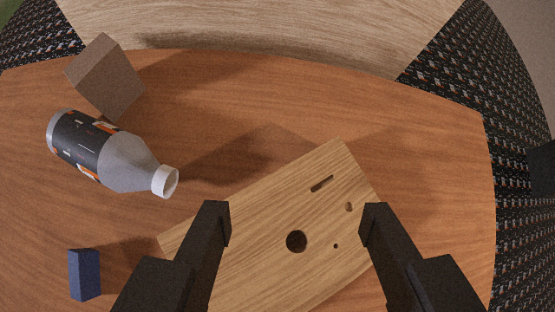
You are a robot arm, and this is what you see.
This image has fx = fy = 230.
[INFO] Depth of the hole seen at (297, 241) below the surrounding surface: 33 mm
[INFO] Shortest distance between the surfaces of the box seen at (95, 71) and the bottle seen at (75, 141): 9 mm
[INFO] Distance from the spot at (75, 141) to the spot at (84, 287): 152 mm
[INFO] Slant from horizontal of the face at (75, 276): 2 deg
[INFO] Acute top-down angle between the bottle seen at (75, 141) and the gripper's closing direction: 16 deg
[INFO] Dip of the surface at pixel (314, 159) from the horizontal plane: 0 deg
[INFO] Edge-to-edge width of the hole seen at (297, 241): 20 mm
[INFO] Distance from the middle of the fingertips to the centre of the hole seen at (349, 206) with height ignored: 61 mm
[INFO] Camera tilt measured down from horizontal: 72 deg
